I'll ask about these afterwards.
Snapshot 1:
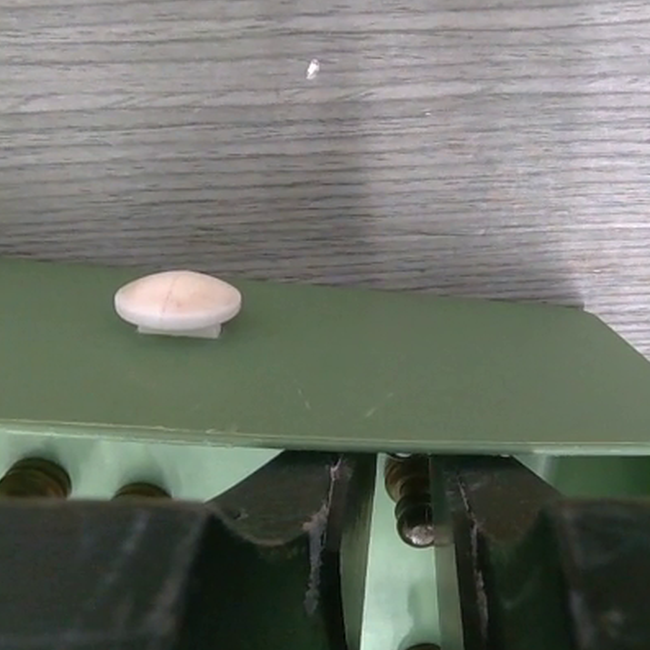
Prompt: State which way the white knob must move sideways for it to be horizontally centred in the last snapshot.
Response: right

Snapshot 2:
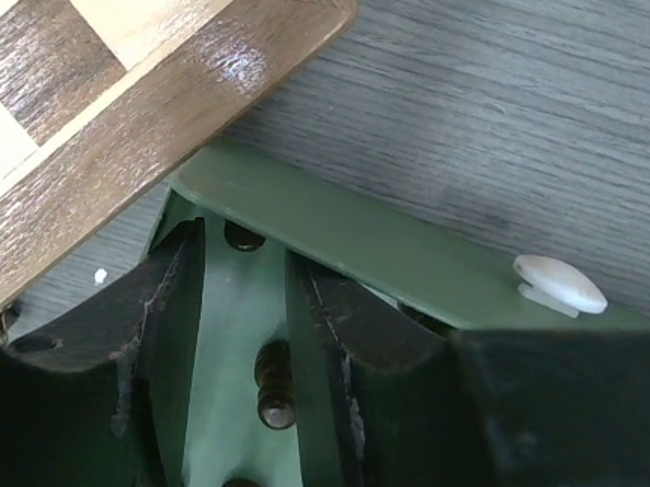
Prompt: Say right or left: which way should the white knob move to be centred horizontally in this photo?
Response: left

